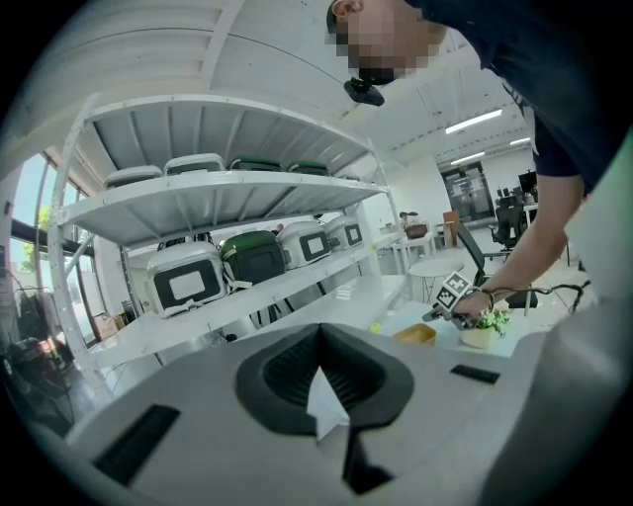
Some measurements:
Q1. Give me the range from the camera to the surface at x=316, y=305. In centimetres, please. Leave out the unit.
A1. 117.1

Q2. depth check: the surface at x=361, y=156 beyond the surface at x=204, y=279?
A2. Yes.

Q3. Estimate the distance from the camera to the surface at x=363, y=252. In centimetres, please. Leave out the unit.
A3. 82.6

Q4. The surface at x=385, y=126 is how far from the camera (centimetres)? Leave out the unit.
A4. 210.7

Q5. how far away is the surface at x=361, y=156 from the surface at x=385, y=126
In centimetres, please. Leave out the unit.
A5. 176.3

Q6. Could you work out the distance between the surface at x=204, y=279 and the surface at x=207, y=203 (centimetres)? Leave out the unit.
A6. 32.9

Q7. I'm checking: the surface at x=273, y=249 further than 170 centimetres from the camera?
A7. No.

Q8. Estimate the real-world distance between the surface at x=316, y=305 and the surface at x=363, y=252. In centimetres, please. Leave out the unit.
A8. 61.7

